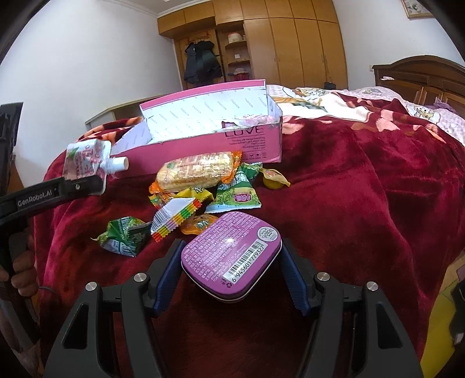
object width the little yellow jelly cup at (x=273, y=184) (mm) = 23
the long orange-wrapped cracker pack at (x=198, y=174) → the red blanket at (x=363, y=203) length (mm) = 162
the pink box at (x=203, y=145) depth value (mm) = 205
